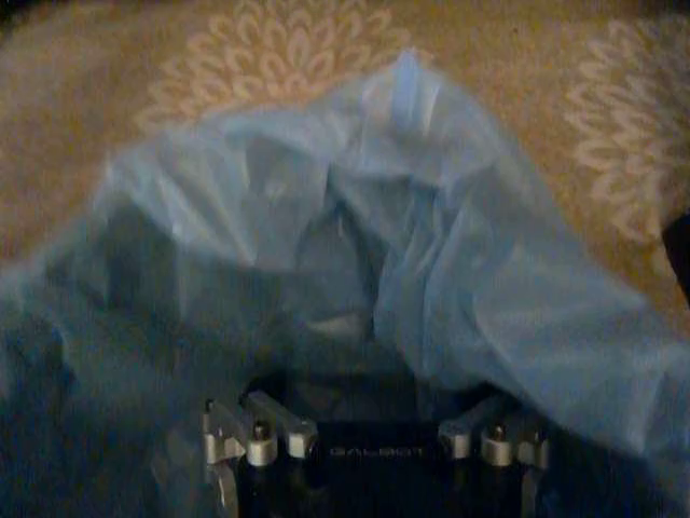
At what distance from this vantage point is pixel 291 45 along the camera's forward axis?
1.771 feet

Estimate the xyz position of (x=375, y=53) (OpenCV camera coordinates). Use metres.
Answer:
(0.040, -0.244, 0.532)

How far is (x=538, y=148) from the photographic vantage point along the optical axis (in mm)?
456

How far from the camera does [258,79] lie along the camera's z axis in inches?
20.19

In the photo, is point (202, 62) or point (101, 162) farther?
point (202, 62)

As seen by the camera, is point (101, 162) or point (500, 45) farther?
point (500, 45)

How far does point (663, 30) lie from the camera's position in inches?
21.01

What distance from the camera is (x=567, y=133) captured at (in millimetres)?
465

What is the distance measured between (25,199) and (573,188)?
0.691 m

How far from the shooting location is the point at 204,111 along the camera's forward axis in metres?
0.493

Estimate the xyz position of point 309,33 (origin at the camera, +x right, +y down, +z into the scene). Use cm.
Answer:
(-6.2, -27.6, 55.1)

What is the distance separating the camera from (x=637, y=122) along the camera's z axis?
46.8 centimetres

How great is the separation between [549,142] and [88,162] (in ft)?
2.009

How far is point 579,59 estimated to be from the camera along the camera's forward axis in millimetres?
516

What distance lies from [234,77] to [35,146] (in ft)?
0.912

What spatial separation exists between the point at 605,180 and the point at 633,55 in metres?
0.202

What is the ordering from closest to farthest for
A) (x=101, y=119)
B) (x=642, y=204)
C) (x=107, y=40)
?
(x=642, y=204) < (x=101, y=119) < (x=107, y=40)

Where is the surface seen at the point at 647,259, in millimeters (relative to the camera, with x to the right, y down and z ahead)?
(336, -7, 393)

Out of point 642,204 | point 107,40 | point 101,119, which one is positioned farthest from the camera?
point 107,40

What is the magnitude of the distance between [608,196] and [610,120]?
10.4 cm

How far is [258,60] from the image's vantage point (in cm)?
52.7

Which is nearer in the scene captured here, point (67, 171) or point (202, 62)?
point (67, 171)

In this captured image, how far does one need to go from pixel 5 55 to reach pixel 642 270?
0.914 m
